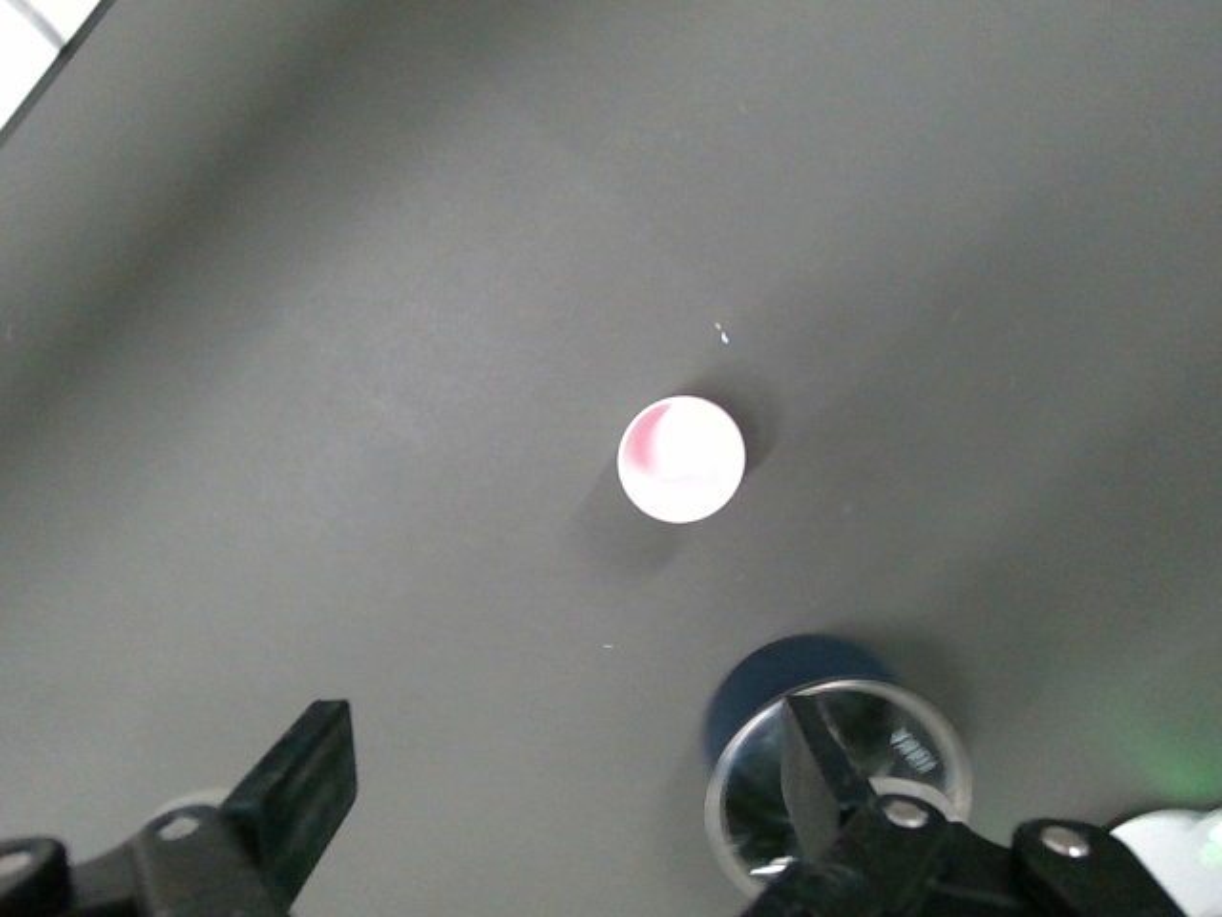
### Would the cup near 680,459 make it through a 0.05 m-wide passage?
No.

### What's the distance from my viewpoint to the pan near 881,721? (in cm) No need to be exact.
Around 47 cm.

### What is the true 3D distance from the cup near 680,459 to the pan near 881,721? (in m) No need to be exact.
Around 0.21 m.

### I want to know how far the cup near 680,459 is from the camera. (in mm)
Around 506 mm.

